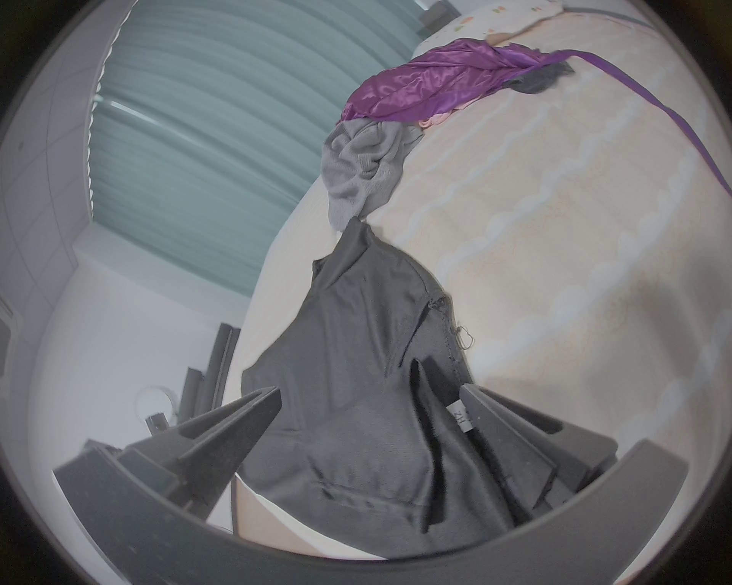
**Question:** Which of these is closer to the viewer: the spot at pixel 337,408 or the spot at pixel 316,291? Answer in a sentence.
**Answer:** The nearer one is the spot at pixel 337,408.

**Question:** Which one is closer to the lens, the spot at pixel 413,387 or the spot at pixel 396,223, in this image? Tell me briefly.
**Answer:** the spot at pixel 413,387

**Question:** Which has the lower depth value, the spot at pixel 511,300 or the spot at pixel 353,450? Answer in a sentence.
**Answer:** The spot at pixel 511,300 is closer.

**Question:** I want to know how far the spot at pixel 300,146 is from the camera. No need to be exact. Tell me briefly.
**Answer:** 123 centimeters, roughly.

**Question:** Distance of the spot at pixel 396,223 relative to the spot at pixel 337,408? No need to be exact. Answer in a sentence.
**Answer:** I'd say 22 centimeters.

